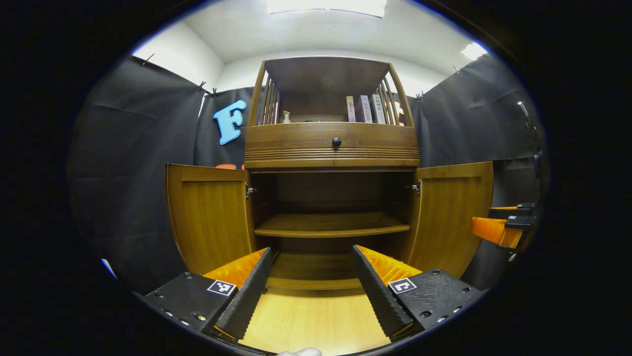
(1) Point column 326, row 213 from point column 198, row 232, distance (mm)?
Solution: About 552 mm apart.
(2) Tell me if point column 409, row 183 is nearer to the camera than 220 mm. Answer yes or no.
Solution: no
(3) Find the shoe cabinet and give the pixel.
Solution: column 331, row 148
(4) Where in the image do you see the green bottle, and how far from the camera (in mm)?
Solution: I can't find the green bottle in this picture.
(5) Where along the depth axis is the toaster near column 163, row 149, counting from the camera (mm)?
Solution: This image doesn't seem to have a toaster in it.
